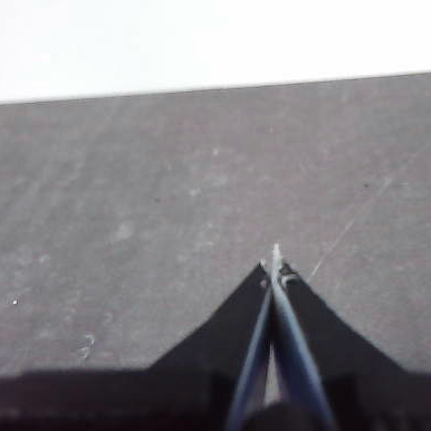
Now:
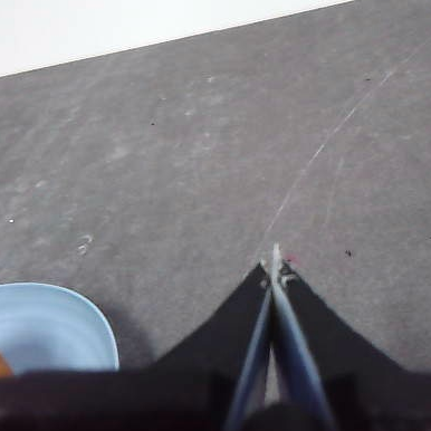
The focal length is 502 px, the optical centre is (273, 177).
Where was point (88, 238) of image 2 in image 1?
[91, 339]
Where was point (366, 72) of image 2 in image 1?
[366, 175]
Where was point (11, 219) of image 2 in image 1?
[15, 300]
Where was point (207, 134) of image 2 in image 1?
[210, 225]
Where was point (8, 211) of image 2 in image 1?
[11, 289]
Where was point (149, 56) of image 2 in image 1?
[155, 107]
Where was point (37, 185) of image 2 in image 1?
[41, 260]
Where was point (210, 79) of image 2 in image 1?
[216, 152]
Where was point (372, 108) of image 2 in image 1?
[369, 224]
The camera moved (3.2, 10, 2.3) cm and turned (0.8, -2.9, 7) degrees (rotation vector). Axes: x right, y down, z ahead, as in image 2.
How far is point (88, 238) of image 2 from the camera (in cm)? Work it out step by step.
Same point in image 1: (91, 339)
Lens distortion: small
Corrected for the turn = (91, 339) rotated by (-0.8, 2.9, -7) degrees = (140, 363)
Shift in y = 363 − 238 = 125 px
Pixels from centre = 363 − 177 = 186 px
Depth = (focal length × move down − pixels from centre × move ahead) / shift = (502 × 10 − 186 × 2.3) / 125 = (5020 − 427.8) / 125 = 4592.2 / 125 = 36.7 cm
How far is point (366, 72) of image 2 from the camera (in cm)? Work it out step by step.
Same point in image 1: (366, 175)
Lens distortion: small
Corrected for the turn = (366, 175) rotated by (-0.8, 2.9, -7) degrees = (392, 169)
Shift in y = 169 − 72 = 97 px
Pixels from centre = 169 − 177 = -8 px
Depth = (focal length × move down − pixels from centre × move ahead) / shift = (502 × 10 − (-8) × 2.3) / 97 = (5020 − (-18.4)) / 97 = 5038.4 / 97 = 51.9 cm
